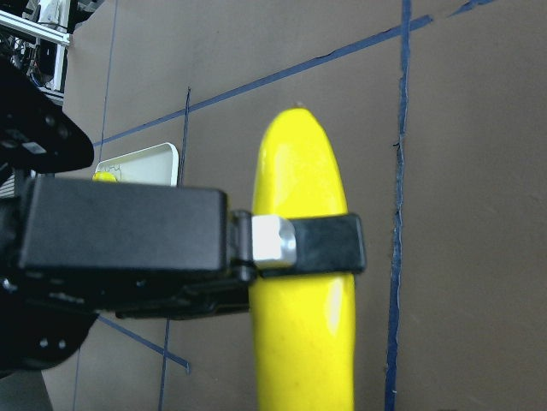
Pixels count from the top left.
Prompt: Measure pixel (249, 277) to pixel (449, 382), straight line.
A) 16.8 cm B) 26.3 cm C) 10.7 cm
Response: B)

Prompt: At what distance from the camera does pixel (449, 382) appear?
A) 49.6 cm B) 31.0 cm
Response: B)

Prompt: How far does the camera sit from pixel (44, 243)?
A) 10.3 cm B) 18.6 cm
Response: A)

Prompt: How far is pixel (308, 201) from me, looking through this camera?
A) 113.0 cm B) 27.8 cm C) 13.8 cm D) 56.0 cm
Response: C)

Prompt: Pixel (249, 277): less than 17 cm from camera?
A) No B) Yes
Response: B)

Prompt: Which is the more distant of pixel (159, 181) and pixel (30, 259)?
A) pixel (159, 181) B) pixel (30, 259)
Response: A)

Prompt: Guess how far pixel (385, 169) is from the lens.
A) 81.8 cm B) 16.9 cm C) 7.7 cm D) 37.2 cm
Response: D)

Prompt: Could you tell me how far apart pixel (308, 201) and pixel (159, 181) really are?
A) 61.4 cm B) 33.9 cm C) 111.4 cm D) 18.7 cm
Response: A)

